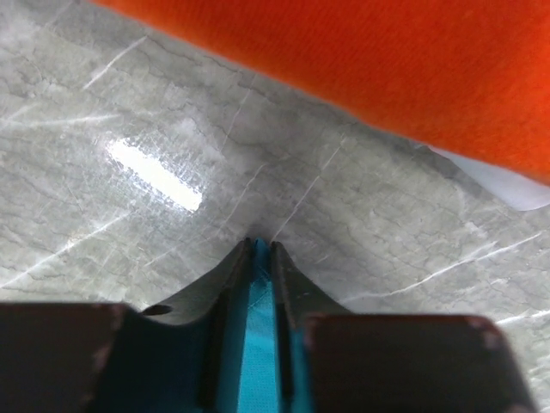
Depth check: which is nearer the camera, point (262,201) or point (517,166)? point (517,166)
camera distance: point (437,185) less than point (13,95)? no
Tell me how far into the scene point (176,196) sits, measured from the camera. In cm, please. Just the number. 14.3
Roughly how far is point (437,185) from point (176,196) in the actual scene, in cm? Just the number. 11.5
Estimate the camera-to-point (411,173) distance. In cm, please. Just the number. 14.7
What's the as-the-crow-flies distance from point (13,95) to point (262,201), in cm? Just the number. 10.4
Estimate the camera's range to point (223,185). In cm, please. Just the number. 14.3
